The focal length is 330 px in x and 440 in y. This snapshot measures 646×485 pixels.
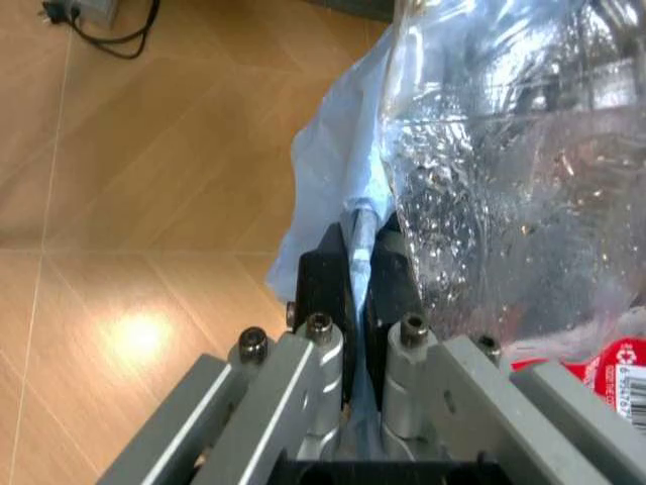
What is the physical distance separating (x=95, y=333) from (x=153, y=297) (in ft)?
0.406

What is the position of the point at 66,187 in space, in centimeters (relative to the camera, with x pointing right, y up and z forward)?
(-56.6, 9.7, 71.8)

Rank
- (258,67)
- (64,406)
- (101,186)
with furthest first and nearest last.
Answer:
(258,67), (101,186), (64,406)

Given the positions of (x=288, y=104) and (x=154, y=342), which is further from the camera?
(x=288, y=104)

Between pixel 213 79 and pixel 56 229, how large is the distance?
1.471 ft

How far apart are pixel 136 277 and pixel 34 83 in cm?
41.9

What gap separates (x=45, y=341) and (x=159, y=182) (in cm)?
33.4

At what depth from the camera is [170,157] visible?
787 mm

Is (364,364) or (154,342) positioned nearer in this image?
(364,364)

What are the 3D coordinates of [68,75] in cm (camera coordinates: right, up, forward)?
(-59.8, 30.3, 76.4)

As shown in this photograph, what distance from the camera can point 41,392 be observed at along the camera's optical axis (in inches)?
25.19

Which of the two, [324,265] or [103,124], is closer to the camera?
[324,265]

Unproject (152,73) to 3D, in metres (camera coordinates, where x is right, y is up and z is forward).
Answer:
(-0.422, 0.326, 0.815)

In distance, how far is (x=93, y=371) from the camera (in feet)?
2.187

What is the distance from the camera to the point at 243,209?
80.7 cm

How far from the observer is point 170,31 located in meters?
0.847

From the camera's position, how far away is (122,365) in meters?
0.681

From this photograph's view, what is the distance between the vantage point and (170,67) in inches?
32.67

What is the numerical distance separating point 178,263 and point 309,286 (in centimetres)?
72.8

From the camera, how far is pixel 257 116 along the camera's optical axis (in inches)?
34.06

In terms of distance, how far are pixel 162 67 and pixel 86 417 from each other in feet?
2.068

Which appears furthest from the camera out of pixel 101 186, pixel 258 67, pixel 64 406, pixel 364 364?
pixel 258 67

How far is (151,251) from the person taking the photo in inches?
28.98
